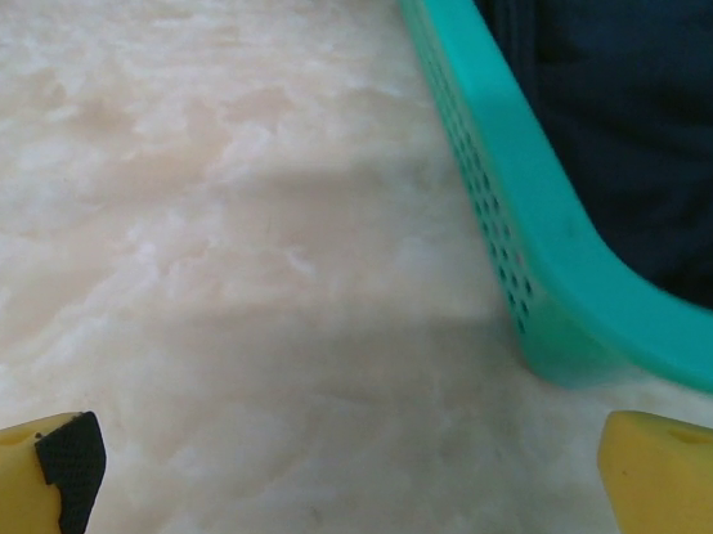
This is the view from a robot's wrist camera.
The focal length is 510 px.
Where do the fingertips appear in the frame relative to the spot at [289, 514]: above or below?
above

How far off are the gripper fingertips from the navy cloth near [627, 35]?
11.9 centimetres

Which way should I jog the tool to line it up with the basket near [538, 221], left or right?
right

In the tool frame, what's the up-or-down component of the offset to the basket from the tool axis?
3.9 centimetres up

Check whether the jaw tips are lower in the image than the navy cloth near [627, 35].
yes

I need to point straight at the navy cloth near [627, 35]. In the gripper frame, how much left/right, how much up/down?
7.1 centimetres right; 6.5 centimetres up

